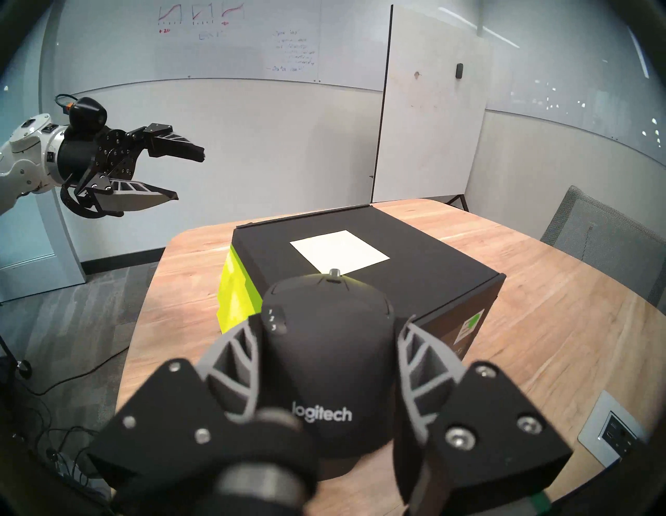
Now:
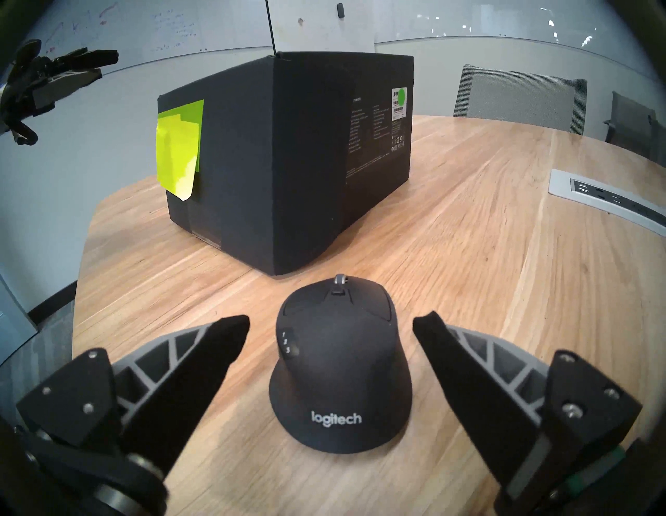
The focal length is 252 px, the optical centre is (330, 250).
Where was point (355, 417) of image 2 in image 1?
moved
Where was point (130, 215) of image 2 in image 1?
[192, 288]
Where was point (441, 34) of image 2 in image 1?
[552, 117]
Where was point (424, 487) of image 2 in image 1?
out of view
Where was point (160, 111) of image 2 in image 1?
[234, 246]
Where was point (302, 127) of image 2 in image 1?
hidden
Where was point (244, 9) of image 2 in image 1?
[365, 48]
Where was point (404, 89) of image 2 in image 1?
[480, 312]
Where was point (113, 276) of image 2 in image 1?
hidden
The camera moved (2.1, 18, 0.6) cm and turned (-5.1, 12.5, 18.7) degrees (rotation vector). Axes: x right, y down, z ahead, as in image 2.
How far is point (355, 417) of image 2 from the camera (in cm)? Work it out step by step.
Match in image 1: it moved, so can't triangulate
Estimated depth ~ 9.4 cm
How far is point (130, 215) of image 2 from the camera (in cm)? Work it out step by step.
Match in image 1: (192, 288)
Lens distortion: too large to triangulate
Estimated depth ~ 37.6 cm
